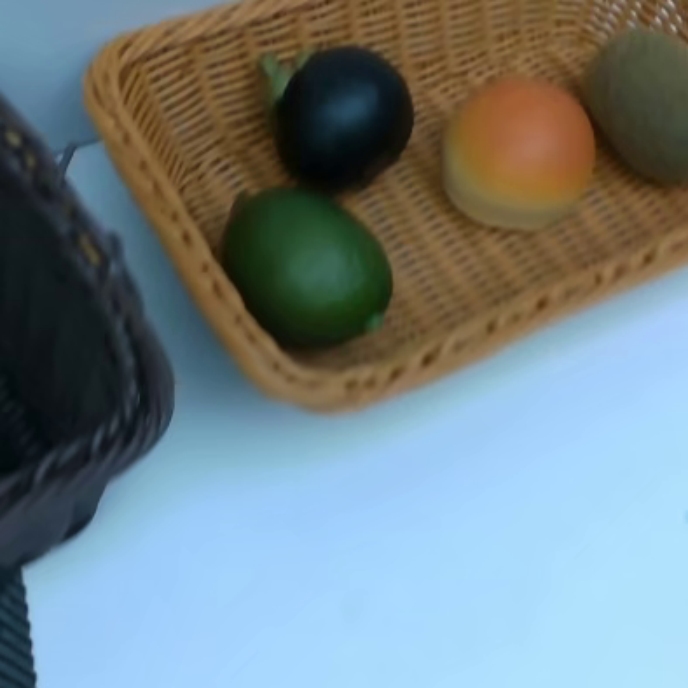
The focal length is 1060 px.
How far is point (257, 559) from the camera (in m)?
0.42
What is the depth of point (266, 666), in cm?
39.8
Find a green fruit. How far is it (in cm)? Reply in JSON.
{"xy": [306, 266], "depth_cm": 42.3}
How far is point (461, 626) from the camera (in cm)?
40.7
